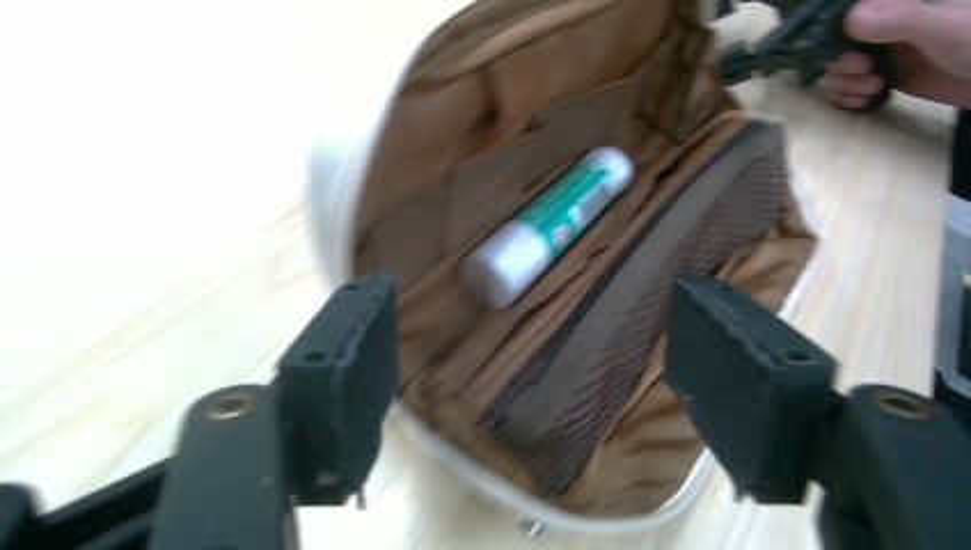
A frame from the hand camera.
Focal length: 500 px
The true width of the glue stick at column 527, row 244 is 2.3 cm.
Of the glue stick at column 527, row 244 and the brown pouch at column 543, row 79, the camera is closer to the brown pouch.
